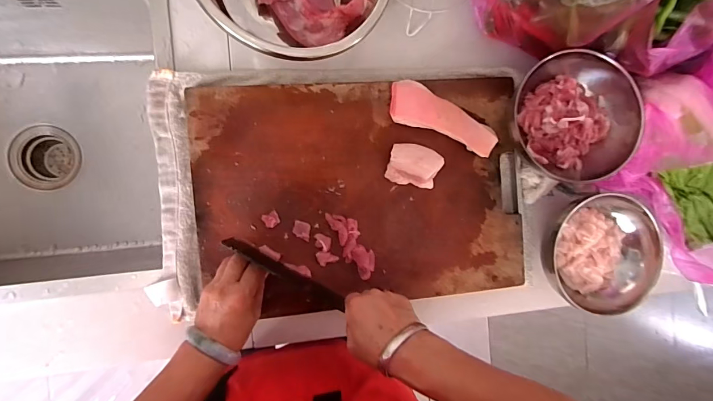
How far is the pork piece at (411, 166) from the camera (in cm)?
50.1
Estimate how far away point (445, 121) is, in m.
0.49
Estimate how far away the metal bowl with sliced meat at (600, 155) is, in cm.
50.3
